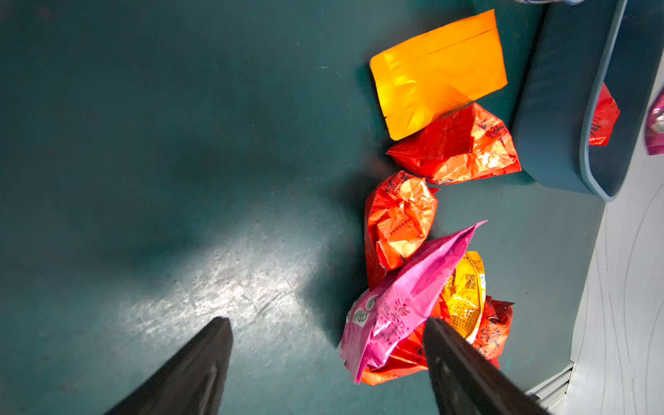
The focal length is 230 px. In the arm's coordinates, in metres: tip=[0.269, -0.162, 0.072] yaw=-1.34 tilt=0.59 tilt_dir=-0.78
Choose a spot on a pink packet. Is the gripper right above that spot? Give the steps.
Pink packet: pixel (393, 307)
Spot straight below the gripper: (280, 270)
Offset right in the image ≈ 0.059 m
Offset up in the image ≈ -0.020 m
Image right, in the arm's axes = (cos(yaw), sin(yaw)) = (cos(-1.34), sin(-1.34)) = (0.229, -0.973)
Image up, in the arm's axes = (-sin(yaw), cos(yaw)) = (0.973, 0.229)
Move = offset right · image right + offset up · image up = 0.059 · (0.229, -0.973) + (-0.020) · (0.973, 0.229) = (-0.006, -0.062) m
Target = tip + move = (0.269, -0.162) + (-0.006, -0.062) = (0.263, -0.224) m
Distance to move = √((-0.006)² + (-0.062)²) = 0.062 m
Lined up (within 0.02 m)? 0.062 ≥ 0.02, so no
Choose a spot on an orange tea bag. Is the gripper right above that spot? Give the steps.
Orange tea bag: pixel (441, 70)
Spot straight below the gripper: (280, 270)
Offset right in the image ≈ 0.114 m
Offset up in the image ≈ 0.125 m
Image right, in the arm's axes = (cos(yaw), sin(yaw)) = (cos(-1.34), sin(-1.34)) = (0.229, -0.973)
Image up, in the arm's axes = (-sin(yaw), cos(yaw)) = (0.973, 0.229)
Move = offset right · image right + offset up · image up = 0.114 · (0.229, -0.973) + 0.125 · (0.973, 0.229) = (0.148, -0.082) m
Target = tip + move = (0.269, -0.162) + (0.148, -0.082) = (0.417, -0.244) m
Distance to move = √(0.148² + (-0.082)²) = 0.169 m
Lined up (within 0.02 m)? 0.169 ≥ 0.02, so no
